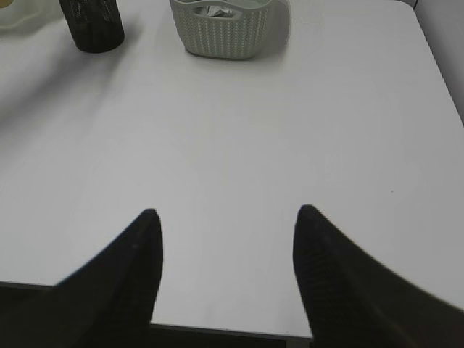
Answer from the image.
Prompt: Could you work out how far sideways the hand must move to line up with the basket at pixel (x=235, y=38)? Use a full sentence.
Response: Relative to the jaws, the side-to-side position of the basket is 1.6 centimetres to the right.

Prompt: How far should the fingers shift up or down, in the wrist frame, to be in line with the basket? Use a full sentence.
Response: The up/down offset of the basket from the tool axis, in the gripper frame, is 2.4 centimetres up.

